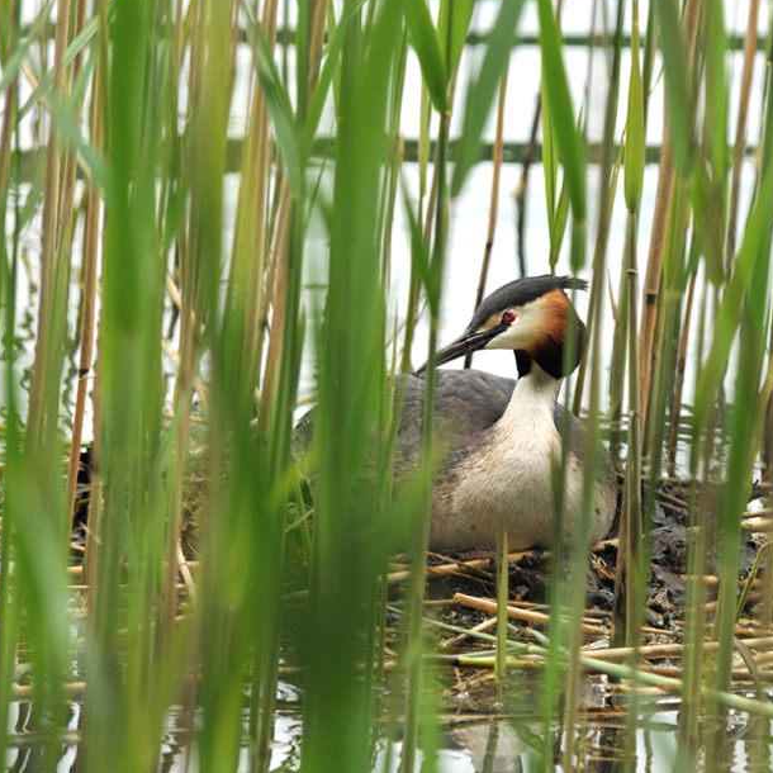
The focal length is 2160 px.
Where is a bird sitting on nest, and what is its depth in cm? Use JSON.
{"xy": [504, 427], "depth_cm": 174.9}
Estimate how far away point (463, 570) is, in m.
1.655
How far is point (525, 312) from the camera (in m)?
1.754
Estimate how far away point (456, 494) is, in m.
1.707
